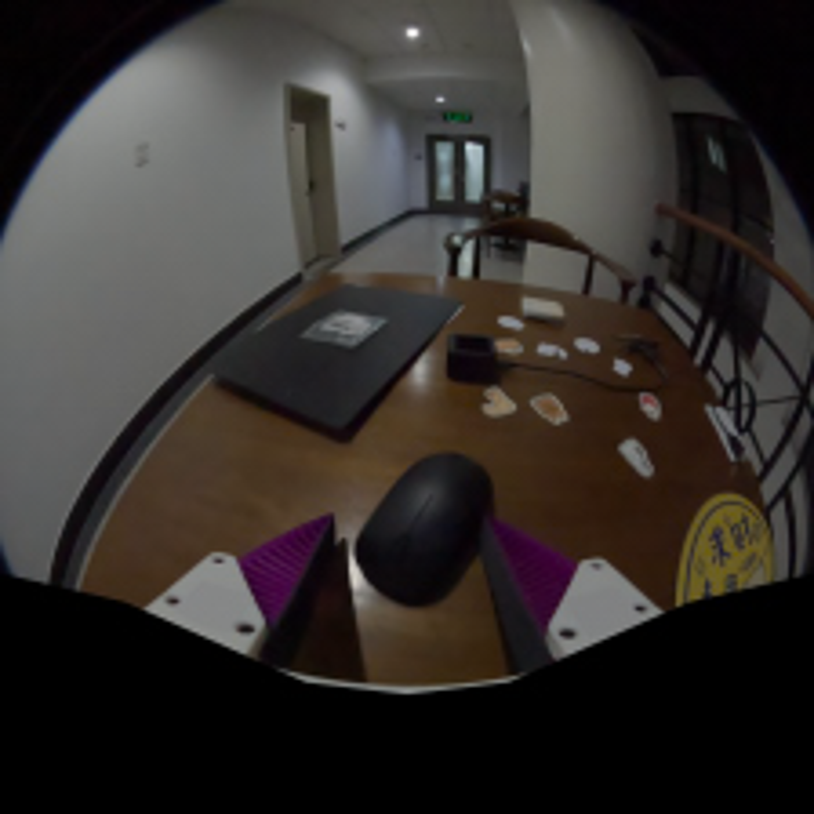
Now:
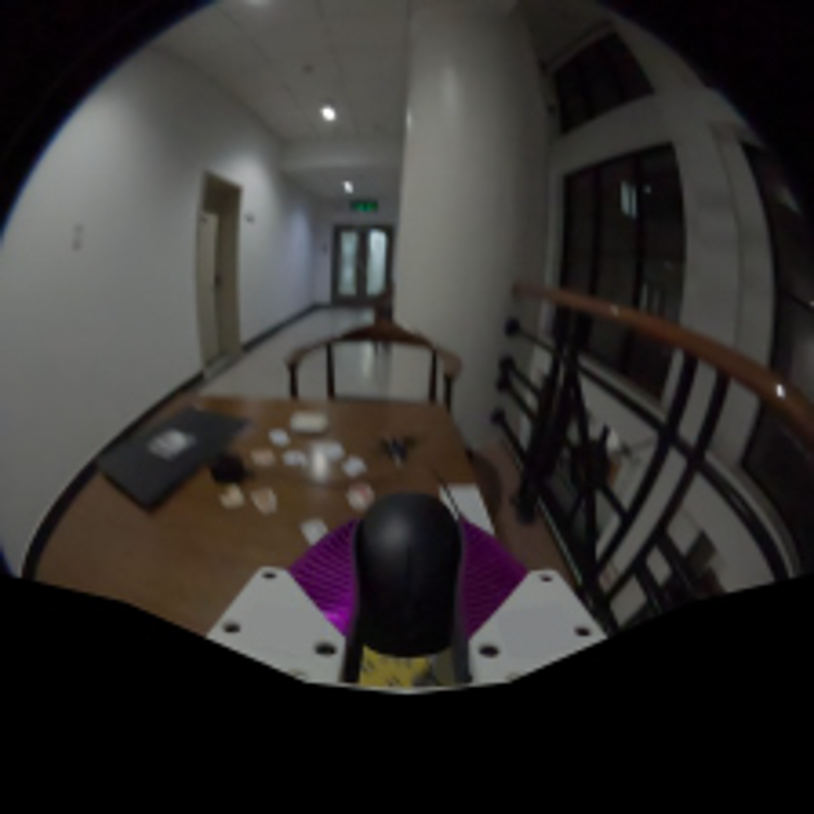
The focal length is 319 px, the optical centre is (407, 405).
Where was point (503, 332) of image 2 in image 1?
[648, 251]
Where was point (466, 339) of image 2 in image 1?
[615, 251]
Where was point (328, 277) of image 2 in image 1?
[424, 185]
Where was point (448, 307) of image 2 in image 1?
[597, 215]
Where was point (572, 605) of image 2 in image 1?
on the gripper
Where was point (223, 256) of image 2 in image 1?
[315, 162]
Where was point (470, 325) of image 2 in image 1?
[619, 237]
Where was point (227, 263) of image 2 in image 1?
[320, 168]
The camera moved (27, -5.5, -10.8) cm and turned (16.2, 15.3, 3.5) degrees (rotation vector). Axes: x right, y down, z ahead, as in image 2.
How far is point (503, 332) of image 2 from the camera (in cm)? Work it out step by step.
Match in image 1: (648, 251)
Lens distortion: too large to triangulate
Estimated depth ~ 151.5 cm
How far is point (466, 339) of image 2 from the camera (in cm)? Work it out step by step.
Match in image 1: (615, 251)
Lens distortion: too large to triangulate
Estimated depth ~ 153.7 cm
